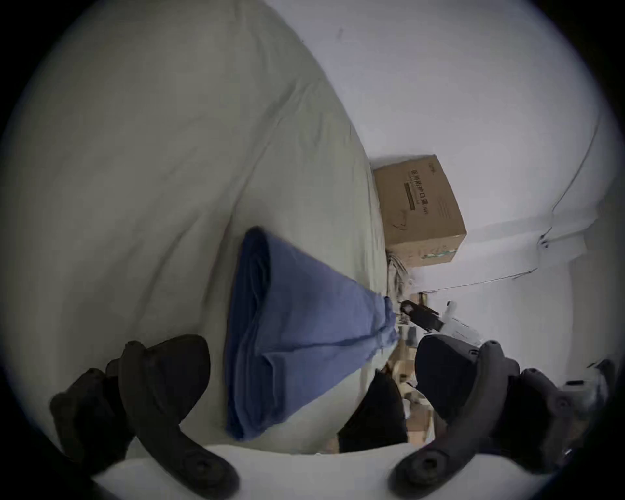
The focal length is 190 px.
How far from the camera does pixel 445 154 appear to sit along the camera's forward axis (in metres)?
0.957

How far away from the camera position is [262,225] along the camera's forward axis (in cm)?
14.9

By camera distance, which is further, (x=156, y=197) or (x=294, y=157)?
(x=294, y=157)

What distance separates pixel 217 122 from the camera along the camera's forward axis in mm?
113

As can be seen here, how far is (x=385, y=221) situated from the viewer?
1.041m

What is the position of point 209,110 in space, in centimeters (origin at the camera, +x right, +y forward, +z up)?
(-8.3, 10.5, 11.2)

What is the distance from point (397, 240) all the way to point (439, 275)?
7.859 feet

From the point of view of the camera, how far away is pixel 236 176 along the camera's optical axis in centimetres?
12.9

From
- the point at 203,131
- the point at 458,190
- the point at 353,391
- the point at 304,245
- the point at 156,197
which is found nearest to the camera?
the point at 156,197

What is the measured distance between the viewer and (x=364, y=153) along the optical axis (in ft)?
3.151

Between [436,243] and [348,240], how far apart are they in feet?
2.795

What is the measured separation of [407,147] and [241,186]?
125.0 centimetres

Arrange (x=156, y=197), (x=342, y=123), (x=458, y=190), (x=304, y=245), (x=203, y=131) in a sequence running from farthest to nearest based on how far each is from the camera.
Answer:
1. (x=458, y=190)
2. (x=342, y=123)
3. (x=304, y=245)
4. (x=203, y=131)
5. (x=156, y=197)

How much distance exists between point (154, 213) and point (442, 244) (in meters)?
1.193

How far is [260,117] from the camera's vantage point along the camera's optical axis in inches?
6.42

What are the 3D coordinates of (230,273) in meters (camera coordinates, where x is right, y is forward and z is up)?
(-0.055, 0.117, -0.015)

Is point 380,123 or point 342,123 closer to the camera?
point 342,123

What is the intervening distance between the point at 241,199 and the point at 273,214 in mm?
38

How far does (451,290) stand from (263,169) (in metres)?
3.666

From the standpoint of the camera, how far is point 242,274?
0.400 ft

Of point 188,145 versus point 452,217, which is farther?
point 452,217

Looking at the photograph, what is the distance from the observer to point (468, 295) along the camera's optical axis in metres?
2.476

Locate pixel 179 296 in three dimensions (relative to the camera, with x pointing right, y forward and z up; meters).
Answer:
(-0.073, 0.083, -0.025)
